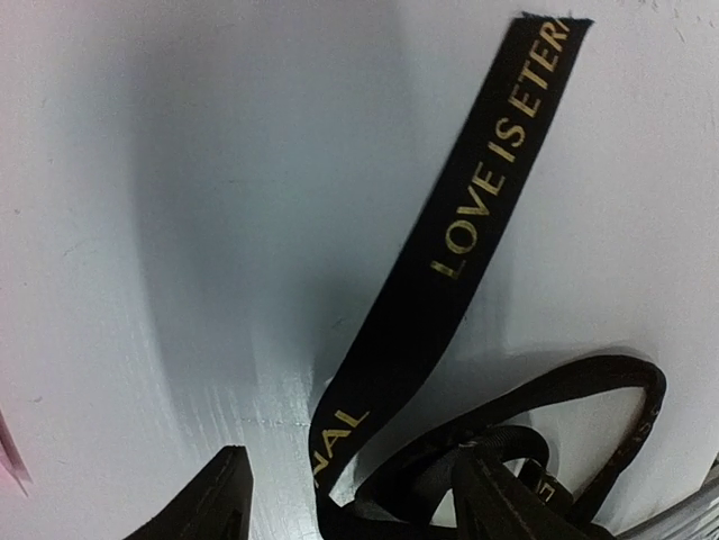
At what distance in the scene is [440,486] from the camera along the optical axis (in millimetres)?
117

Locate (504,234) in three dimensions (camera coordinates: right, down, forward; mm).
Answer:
(46, -11, 110)

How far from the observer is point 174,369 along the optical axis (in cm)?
11.3

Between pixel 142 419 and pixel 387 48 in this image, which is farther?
pixel 142 419

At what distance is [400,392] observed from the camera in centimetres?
11.3

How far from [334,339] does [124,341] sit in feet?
0.226

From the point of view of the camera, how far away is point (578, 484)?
0.476ft

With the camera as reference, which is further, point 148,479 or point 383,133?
point 148,479

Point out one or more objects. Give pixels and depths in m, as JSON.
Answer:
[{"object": "ribbon", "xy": [472, 213], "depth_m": 0.108}]

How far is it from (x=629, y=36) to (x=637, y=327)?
11.1cm

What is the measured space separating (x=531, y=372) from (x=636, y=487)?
13.6cm

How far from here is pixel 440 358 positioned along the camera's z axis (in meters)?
0.119

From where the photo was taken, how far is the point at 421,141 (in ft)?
0.334

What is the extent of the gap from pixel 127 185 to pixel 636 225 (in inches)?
6.65

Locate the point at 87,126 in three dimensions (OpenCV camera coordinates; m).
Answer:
(-0.079, -0.043, 0.092)

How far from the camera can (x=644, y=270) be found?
118 millimetres

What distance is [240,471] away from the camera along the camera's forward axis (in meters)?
0.083

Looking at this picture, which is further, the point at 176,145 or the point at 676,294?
the point at 676,294
